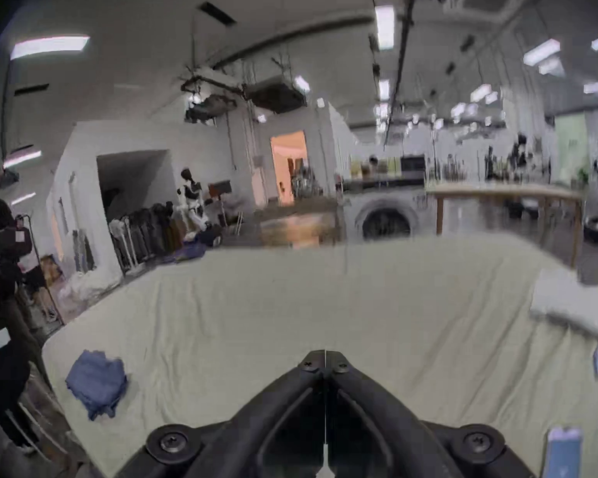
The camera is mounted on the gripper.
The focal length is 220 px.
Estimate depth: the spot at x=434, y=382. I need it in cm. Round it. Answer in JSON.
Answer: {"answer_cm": 26}
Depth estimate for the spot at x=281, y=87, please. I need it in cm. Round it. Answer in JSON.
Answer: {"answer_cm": 466}
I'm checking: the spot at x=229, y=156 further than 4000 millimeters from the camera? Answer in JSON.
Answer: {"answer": true}
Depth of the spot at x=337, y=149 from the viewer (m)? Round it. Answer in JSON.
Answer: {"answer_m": 6.36}
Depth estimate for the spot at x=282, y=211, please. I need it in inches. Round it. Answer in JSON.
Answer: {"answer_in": 71}
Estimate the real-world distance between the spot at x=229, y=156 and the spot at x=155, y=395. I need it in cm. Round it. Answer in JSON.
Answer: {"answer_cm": 701}
